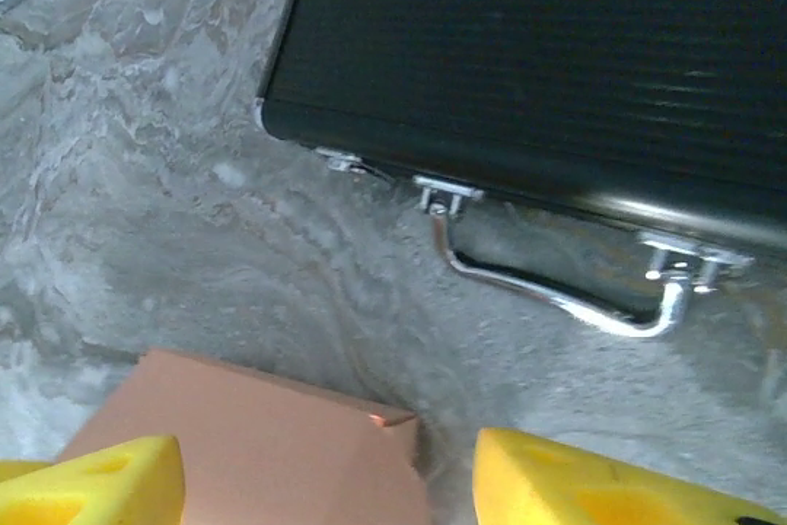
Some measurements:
Input: How far ahead, along the approach direction, is the paper box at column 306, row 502 from the gripper fingers? Answer in a sentence.
Output: Along the gripper's pointing direction, the paper box lies ahead of the fingertips by 83 mm.
Input: How far away is the metal handle from the hand's fingertips? Answer in a sentence.
Output: The separation between the fingertips and the metal handle measures 167 mm.
Input: What planar move lines the claw up with the paper box, no forward motion? Answer in a sentence.
Output: To aim the arm at the paper box, jog it 7 mm left and 107 mm down.
